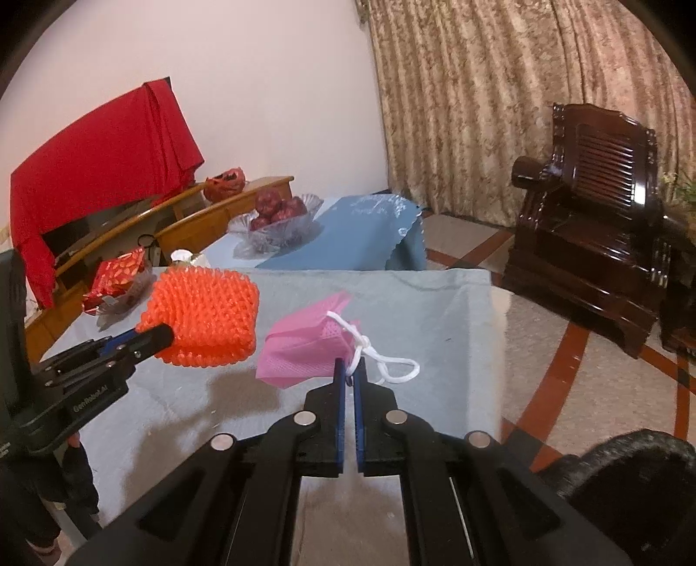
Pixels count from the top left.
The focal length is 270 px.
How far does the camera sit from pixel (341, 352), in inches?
4.6 in

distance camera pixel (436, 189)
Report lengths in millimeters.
2033 mm

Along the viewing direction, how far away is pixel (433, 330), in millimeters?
316 mm

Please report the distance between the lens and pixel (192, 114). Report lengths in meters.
1.147 m

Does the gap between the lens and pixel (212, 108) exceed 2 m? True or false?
false

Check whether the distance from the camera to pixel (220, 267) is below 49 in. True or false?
true

